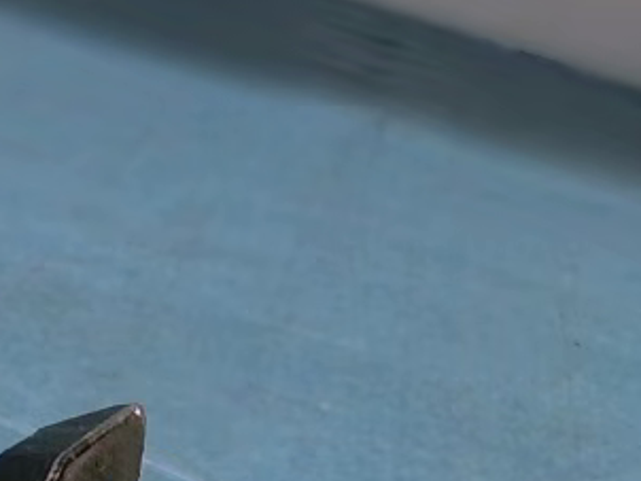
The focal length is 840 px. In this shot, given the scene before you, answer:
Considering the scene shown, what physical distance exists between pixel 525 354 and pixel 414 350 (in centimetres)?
4.1

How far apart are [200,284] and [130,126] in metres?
0.122

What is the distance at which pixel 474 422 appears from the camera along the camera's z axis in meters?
0.252

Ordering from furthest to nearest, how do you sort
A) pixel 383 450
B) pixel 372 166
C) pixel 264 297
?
pixel 372 166 > pixel 264 297 > pixel 383 450

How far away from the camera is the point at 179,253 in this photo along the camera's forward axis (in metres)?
0.299

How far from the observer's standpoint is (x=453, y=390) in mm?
263

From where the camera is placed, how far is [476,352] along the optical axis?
0.931 ft

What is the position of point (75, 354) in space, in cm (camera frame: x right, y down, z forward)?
(-7.1, 3.4, 24.1)

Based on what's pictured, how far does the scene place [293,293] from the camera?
29.2cm

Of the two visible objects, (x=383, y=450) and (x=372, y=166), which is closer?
(x=383, y=450)

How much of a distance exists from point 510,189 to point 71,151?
0.663ft

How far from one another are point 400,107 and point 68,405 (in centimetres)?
29.2

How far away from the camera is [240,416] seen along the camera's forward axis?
233 millimetres

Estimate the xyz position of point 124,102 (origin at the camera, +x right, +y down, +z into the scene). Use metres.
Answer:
(-0.091, -0.063, 0.396)

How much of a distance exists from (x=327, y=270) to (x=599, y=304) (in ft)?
0.361

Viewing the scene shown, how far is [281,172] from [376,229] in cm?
5.4

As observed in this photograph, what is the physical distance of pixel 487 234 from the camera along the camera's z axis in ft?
1.187

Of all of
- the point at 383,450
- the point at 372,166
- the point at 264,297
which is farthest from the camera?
the point at 372,166

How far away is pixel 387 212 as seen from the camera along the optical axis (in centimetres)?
35.9

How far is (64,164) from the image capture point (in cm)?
33.7

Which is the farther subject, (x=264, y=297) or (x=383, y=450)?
(x=264, y=297)

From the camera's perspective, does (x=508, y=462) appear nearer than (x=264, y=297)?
Yes

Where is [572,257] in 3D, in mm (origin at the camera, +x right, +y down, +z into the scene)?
(107, 8, 358)
